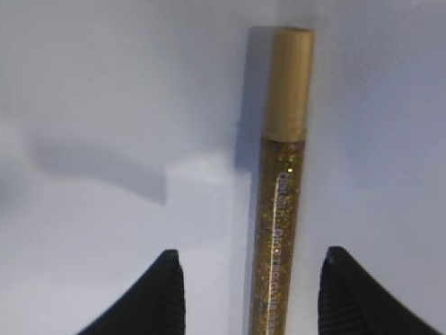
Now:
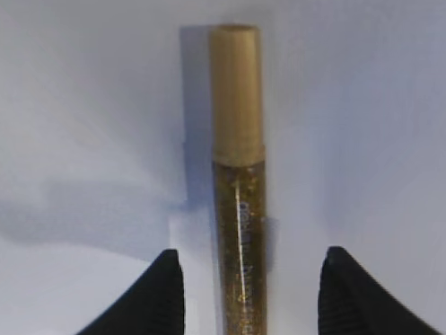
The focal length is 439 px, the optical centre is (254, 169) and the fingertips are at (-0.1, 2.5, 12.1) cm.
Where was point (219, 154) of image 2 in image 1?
[268, 130]
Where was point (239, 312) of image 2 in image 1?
[267, 270]
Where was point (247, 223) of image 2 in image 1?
[284, 191]
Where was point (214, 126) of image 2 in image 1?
[266, 107]
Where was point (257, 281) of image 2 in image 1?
[286, 244]
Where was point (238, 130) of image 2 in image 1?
[286, 113]
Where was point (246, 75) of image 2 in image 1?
[299, 68]
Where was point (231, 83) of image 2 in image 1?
[287, 74]
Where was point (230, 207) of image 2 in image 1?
[271, 176]
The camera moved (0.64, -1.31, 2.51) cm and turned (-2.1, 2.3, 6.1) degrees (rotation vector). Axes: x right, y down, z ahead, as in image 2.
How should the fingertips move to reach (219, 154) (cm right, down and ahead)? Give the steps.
Same point in image 1: (268, 130)
Lens distortion: small
With the camera's turn undone = (268, 130) rotated by (2.1, -2.3, -6.1) degrees = (245, 113)
Shift in y = 113 - 154 = -41 px
Pixels from centre = 113 - 169 = -56 px
Depth = (focal length · move down - pixels from centre · move ahead) / shift = (439 · (-1.31) - (-56) · 2.51) / (-41) = (-575.09 - (-140.56)) / (-41) = -434.53 / (-41) = 10.6 cm
Right of the camera = (x - centre x) · depth / focal length = (219 - 254) · 10.6 / 439 = -0.8 cm
Down from the camera = (y - centre y) · depth / focal length = (154 - 169) · 10.6 / 439 = -0.4 cm
From the fingertips = (right, down, depth) - fingertips = (-0.8, -0.4, 10.6) - (-0.1, 2.5, 12.1) = (-0.7, -2.9, -1.5) cm
Would the fingertips close on that exact spot? no
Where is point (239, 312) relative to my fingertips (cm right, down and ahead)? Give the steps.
Same point in image 1: (267, 270)
Lens distortion: small
With the camera's turn undone = (267, 270) rotated by (2.1, -2.3, -6.1) degrees = (259, 252)
Shift in y = 252 - 312 = -60 px
Pixels from centre = 252 - 169 = 83 px
Depth = (focal length · move down - pixels from centre · move ahead) / shift = (439 · (-1.31) - 83 · 2.51) / (-60) = (-575.09 - 208.33) / (-60) = -783.42 / (-60) = 13.1 cm
Right of the camera = (x - centre x) · depth / focal length = (239 - 254) · 13.1 / 439 = -0.4 cm
Down from the camera = (y - centre y) · depth / focal length = (312 - 169) · 13.1 / 439 = 4.3 cm
From the fingertips = (right, down, depth) - fingertips = (-0.4, 4.3, 13.1) - (-0.1, 2.5, 12.1) = (-0.3, 1.8, 1.0) cm
Would the fingertips close on that exact spot? no
